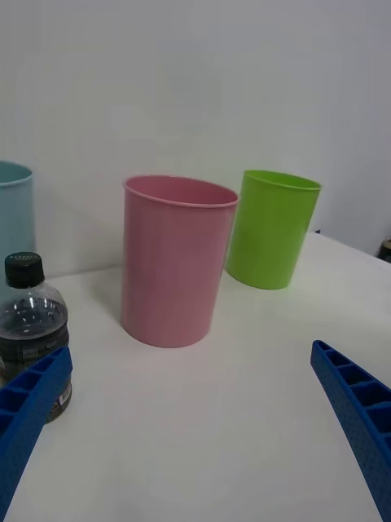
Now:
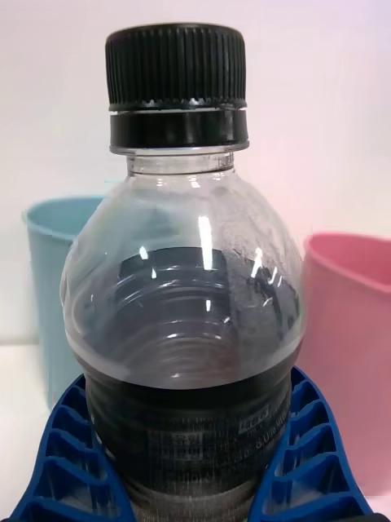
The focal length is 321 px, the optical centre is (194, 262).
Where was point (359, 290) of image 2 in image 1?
[153, 199]
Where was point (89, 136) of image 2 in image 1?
out of view
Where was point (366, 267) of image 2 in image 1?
[179, 194]
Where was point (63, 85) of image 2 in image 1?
out of view
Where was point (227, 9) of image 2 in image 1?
out of view
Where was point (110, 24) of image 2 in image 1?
out of view
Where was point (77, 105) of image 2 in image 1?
out of view
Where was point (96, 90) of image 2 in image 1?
out of view
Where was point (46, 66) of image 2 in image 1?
out of view
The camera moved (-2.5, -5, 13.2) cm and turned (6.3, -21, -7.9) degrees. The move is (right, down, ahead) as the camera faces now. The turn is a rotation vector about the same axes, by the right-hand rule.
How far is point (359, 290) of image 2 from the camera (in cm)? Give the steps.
In image 1: (153, 199)
Lens distortion: small
With the camera's turn undone = (153, 199) rotated by (-6.3, 21, 7.9) degrees = (279, 237)
Shift in x = 279 − 359 = -80 px
Pixels from centre = 279 − 194 = 85 px
Depth = (focal length × move right − pixels from centre × move ahead) / shift = (321 × (-2.5) − 85 × 13.2) / (-80) = (-802.5 − 1122) / (-80) = -1924.5 / (-80) = 24.1 cm
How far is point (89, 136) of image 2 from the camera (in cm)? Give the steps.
In image 1: out of view, so can't triangulate
Estimated depth ≈ 37.8 cm
